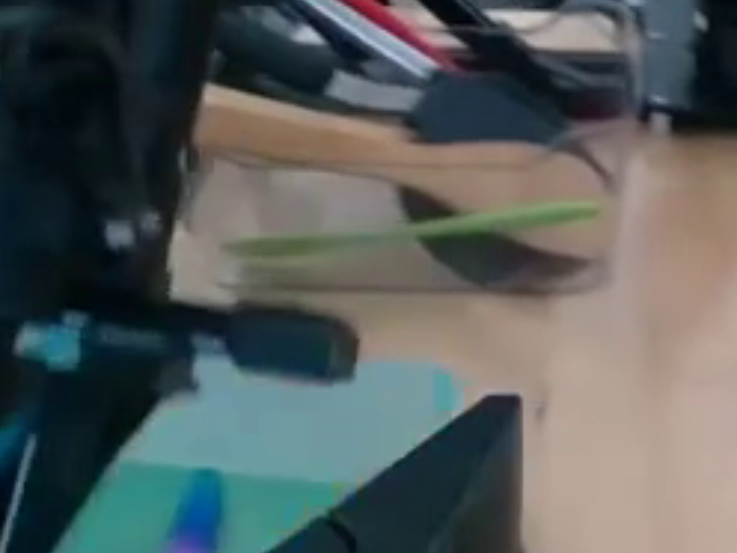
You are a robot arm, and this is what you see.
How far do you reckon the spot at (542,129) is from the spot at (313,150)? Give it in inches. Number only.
4.9
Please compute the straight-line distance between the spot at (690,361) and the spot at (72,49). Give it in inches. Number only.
12.4
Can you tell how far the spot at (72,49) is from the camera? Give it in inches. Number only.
11.2
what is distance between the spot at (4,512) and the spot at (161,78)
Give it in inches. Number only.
5.6
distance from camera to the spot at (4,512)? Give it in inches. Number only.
12.8
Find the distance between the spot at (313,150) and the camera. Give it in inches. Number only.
19.5
